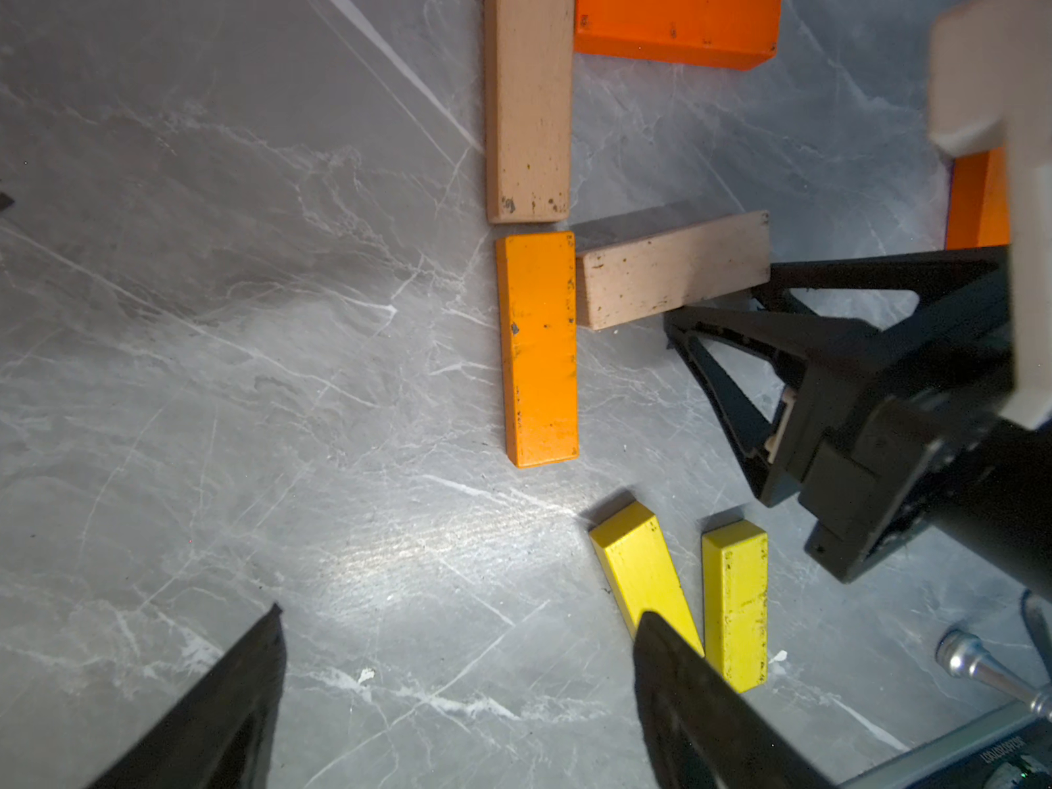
- How wide is the bright orange block @ [532, 258] from the gripper's point of view? Answer in a sentence.
- Measured across, the bright orange block @ [532, 258] comes to 3.0 cm.
- Length of the bright orange block @ [532, 258]? Answer in a sentence.
- Tip to tip, the bright orange block @ [532, 258] measures about 8.6 cm.
